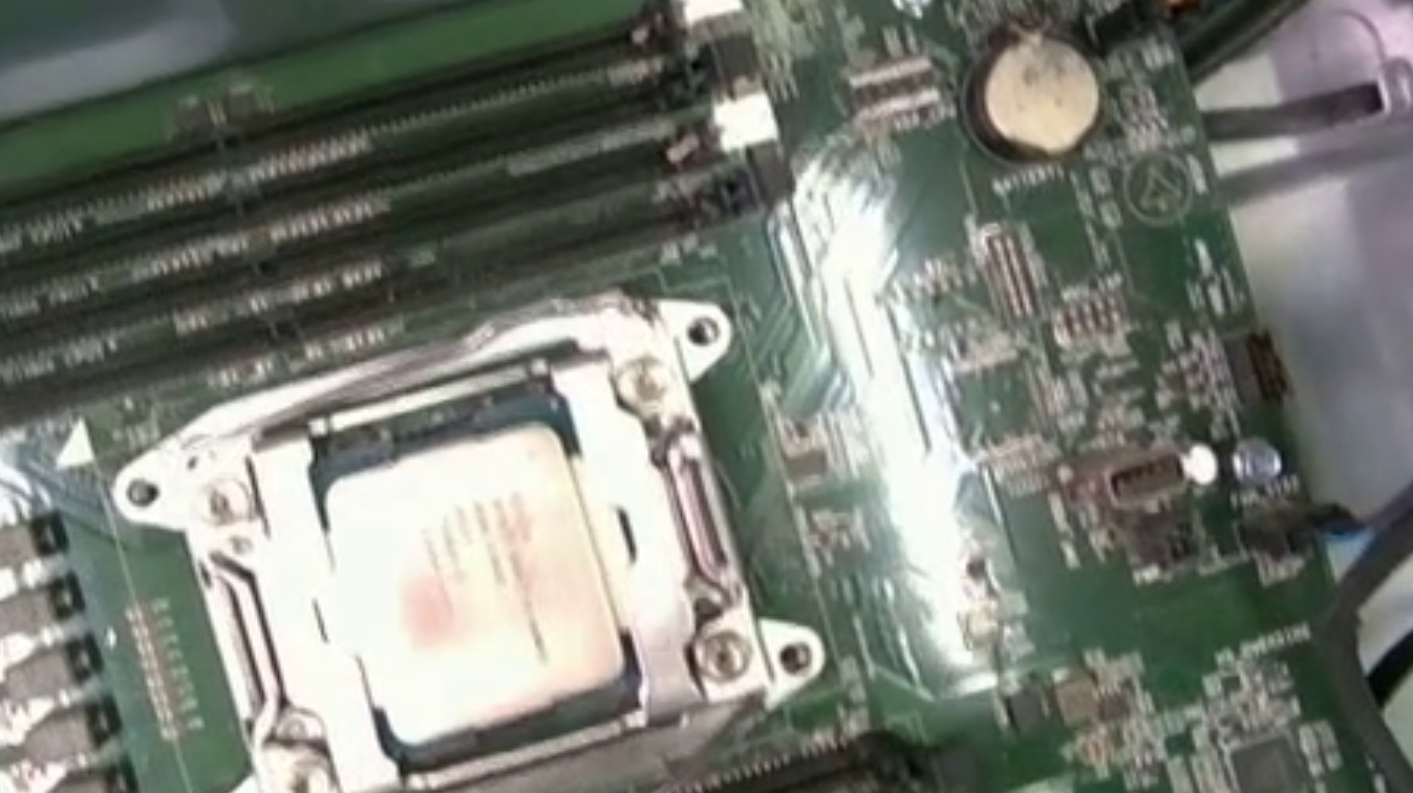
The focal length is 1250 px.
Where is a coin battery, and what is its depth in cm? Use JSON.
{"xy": [1033, 89], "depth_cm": 20.8}
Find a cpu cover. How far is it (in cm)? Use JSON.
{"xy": [451, 404], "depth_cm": 19.9}
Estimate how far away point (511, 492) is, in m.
0.196
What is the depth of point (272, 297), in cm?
20.1
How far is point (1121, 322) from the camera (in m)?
0.214
